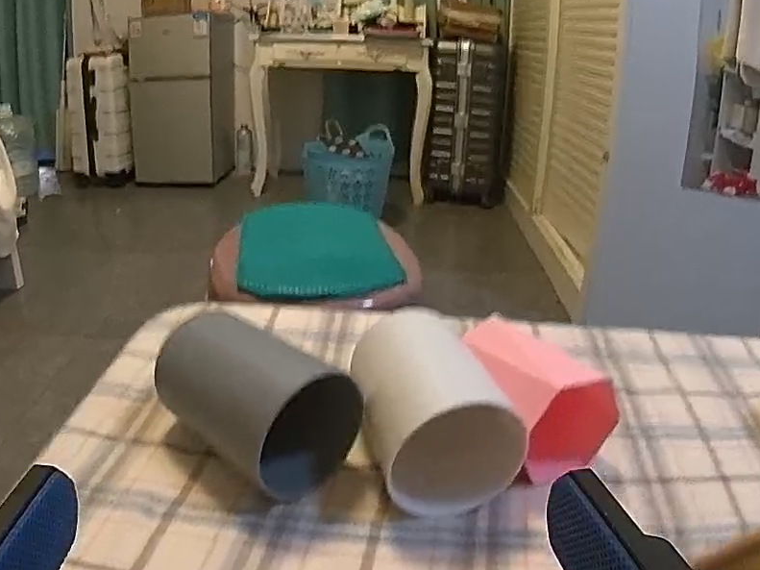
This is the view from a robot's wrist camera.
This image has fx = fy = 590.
Input: If this photo is mirrored horizontally, which side of the pink hexagonal cup @ x=569, y=409 will the grey cup @ x=275, y=409 be on, right or left?
Output: right
Input: In a copy of this image mirrored top-to-bottom, is the grey cup @ x=275, y=409 to the left or right of the pink hexagonal cup @ x=569, y=409?
Output: left
